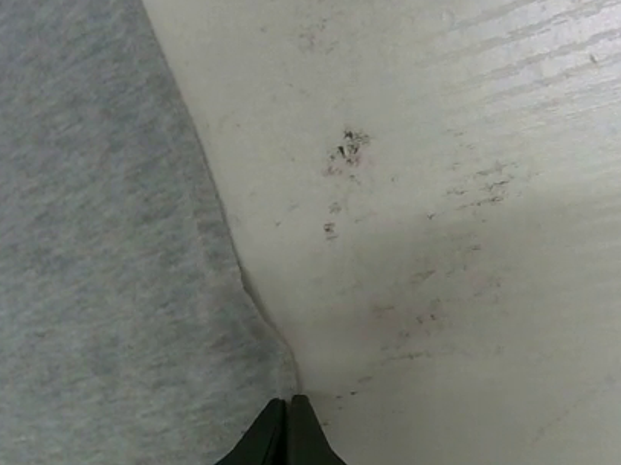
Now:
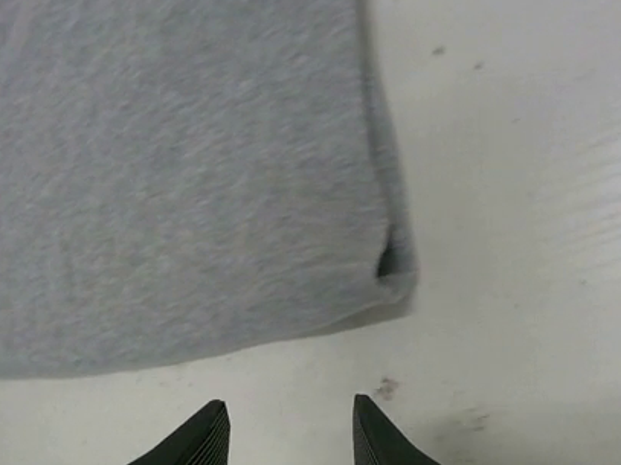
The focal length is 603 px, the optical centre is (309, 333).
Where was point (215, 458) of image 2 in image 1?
on the gripper
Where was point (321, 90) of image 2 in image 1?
out of view
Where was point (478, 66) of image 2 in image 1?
out of view
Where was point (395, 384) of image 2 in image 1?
[366, 139]
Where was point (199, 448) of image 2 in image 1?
on the gripper
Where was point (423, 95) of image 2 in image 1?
out of view
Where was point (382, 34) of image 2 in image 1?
out of view
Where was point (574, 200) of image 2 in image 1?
out of view
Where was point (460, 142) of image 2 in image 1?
out of view
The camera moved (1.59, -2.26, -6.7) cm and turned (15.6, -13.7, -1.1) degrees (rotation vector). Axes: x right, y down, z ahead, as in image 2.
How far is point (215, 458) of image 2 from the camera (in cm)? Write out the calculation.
Same point in image 1: it moves with the camera, so can't triangulate
Depth ≈ 12.7 cm
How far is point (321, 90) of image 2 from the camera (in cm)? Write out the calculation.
Same point in image 1: out of view, so can't triangulate
Depth ≈ 21.2 cm
